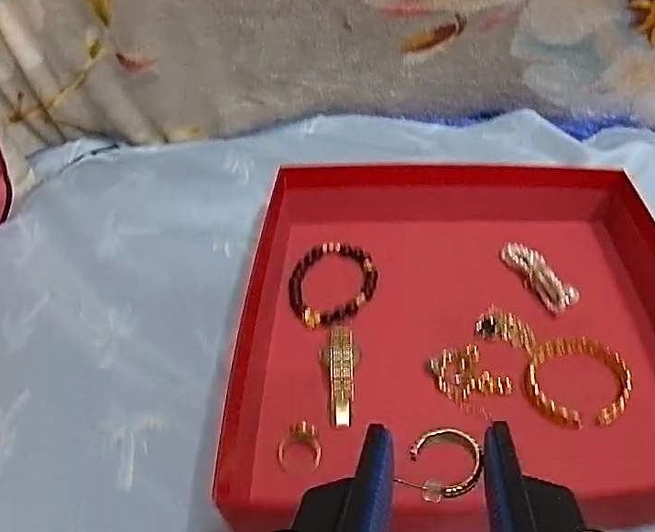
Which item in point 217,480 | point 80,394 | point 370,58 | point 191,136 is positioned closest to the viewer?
point 217,480

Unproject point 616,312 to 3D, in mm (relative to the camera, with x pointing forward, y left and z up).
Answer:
(318, -180, -29)

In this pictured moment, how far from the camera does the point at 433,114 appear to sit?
492 mm

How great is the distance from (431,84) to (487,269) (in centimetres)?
19.8

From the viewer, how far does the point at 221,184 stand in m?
0.439

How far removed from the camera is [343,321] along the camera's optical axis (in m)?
0.331

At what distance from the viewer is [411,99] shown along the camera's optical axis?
0.483m

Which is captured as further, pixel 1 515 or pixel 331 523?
pixel 1 515

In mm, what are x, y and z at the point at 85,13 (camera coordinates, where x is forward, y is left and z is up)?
(427, 221, 218)

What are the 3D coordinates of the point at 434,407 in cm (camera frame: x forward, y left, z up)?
(28.2, -5.4, -7.3)

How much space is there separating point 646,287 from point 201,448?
28.2 centimetres

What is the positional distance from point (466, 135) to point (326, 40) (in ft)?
0.473

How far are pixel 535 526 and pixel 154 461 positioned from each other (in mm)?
232

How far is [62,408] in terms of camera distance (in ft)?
0.965

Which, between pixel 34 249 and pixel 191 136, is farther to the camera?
pixel 191 136

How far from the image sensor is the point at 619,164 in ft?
1.309

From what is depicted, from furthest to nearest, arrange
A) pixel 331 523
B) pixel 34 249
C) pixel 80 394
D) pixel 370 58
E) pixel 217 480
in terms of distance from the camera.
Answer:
pixel 370 58 → pixel 34 249 → pixel 80 394 → pixel 217 480 → pixel 331 523

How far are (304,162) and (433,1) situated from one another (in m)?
0.166

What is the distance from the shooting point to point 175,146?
0.506m

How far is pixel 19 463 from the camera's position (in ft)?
0.867

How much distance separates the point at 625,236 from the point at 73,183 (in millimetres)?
442

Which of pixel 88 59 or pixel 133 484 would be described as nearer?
pixel 133 484

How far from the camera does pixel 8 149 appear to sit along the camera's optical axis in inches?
17.83
